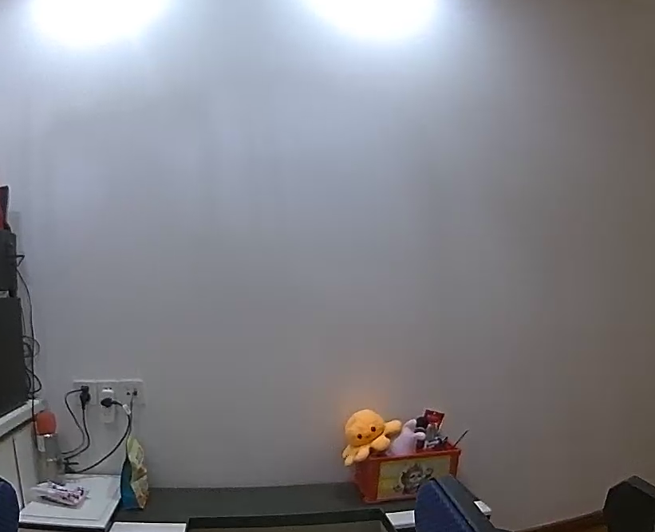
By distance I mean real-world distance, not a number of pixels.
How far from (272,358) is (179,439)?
0.411 meters

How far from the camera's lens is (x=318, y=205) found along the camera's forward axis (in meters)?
1.638

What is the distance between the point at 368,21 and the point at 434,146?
551mm

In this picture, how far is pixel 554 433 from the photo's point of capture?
5.790 feet

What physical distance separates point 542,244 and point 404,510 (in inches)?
43.99

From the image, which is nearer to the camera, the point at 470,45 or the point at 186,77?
the point at 186,77

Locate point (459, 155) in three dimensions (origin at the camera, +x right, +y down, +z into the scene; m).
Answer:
(0.504, -0.414, 1.767)

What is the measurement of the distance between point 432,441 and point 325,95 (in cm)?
123.2

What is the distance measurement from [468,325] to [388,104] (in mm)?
827

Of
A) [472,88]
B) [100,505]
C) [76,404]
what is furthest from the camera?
[472,88]

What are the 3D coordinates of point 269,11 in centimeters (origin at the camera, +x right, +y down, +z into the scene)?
(-16.6, -96.9, 168.2)

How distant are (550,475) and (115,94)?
2211 mm

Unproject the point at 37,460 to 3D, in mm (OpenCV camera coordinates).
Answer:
(-898, 604, 1257)

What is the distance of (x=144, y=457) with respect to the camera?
4.761 feet

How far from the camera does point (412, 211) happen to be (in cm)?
170.4

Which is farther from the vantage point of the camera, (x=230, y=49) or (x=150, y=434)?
(x=230, y=49)

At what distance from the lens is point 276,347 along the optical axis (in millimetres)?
1568

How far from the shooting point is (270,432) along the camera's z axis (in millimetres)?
1543

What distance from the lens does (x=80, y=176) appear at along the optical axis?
1.492 metres

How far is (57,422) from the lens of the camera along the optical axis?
4.560 ft

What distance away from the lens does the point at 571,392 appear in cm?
179.3

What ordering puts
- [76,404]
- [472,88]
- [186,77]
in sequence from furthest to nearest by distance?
[472,88], [186,77], [76,404]
